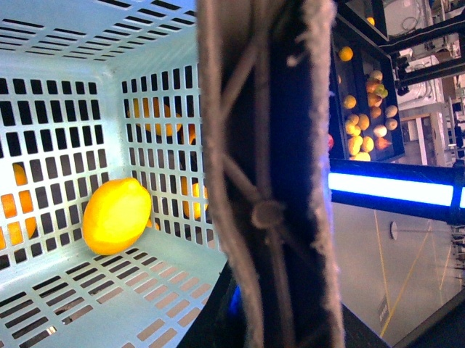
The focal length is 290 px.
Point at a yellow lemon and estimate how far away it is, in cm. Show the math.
Pixel: (117, 215)
Endpoints: (87, 244), (144, 187)
Apparent size = sqrt((144 - 87)**2 + (244 - 187)**2) = 81 px
Real size ~ 8.1 cm
Distance = focal length * real size / apparent size = 290 * 8.1 / 81 = 29.0 cm
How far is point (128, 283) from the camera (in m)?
0.28
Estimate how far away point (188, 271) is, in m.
0.29
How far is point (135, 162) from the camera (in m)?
0.34
